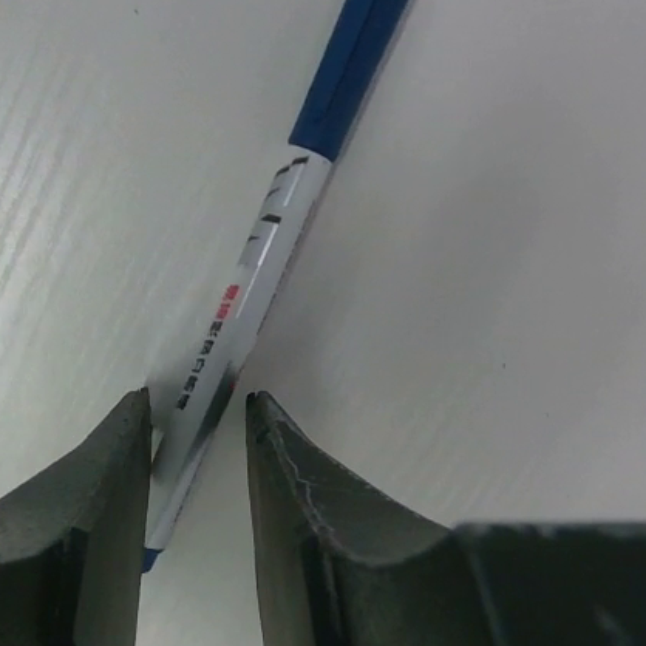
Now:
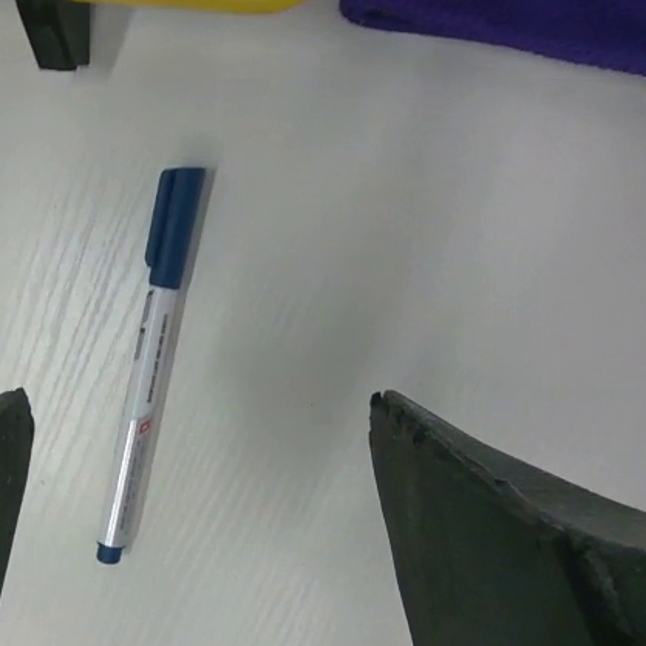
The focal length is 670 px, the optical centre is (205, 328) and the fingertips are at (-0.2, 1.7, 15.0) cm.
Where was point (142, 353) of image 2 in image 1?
[265, 256]
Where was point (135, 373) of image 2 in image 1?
[242, 286]
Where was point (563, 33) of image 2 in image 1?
out of view
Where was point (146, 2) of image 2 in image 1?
out of view
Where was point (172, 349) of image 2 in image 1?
[303, 252]
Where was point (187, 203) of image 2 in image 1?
[386, 24]
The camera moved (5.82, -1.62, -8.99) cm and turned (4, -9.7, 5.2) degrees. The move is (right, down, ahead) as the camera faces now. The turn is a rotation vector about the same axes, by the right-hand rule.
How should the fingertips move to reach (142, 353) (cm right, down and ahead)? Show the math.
Same point in image 1: (265, 256)
Lens distortion: small
With the camera's turn undone = (265, 256) rotated by (-4, 9.7, -5.2) degrees = (377, 291)
Parallax in x = 377 - 142 = 235 px
Pixels from centre = 377 - 205 = 172 px
Depth = (focal length · move right - pixels from centre · move ahead) / parallax = (670 · 5.82 - 172 · (-8.99)) / 235 = (3899.4 - (-1546.28)) / 235 = 5445.68 / 235 = 23.2 cm
Right of the camera = (x - centre x) · depth / focal length = (142 - 205) · 23.2 / 670 = -2.2 cm
Down from the camera = (y - centre y) · depth / focal length = (353 - 328) · 23.2 / 670 = 0.9 cm
From the fingertips = (right, down, depth) - fingertips = (-2.2, 0.9, 23.2) - (-0.2, 1.7, 15.0) = (-2.0, -0.8, 8.2) cm
Between the fingers? no
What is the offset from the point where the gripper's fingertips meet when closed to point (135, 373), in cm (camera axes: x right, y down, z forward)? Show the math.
Same point in image 1: (242, 286)
Lens distortion: small
With the camera's turn undone = (242, 286) rotated by (-4, 9.7, -5.2) degrees = (356, 324)
Parallax in x = 356 - 135 = 221 px
Pixels from centre = 356 - 205 = 151 px
Depth = (focal length · move right - pixels from centre · move ahead) / parallax = (670 · 5.82 - 151 · (-8.99)) / 221 = (3899.4 - (-1357.49)) / 221 = 5256.89 / 221 = 23.8 cm
Right of the camera = (x - centre x) · depth / focal length = (135 - 205) · 23.8 / 670 = -2.5 cm
Down from the camera = (y - centre y) · depth / focal length = (373 - 328) · 23.8 / 670 = 1.6 cm
From the fingertips = (right, down, depth) - fingertips = (-2.5, 1.6, 23.8) - (-0.2, 1.7, 15.0) = (-2.3, -0.1, 8.8) cm
Between the fingers? no
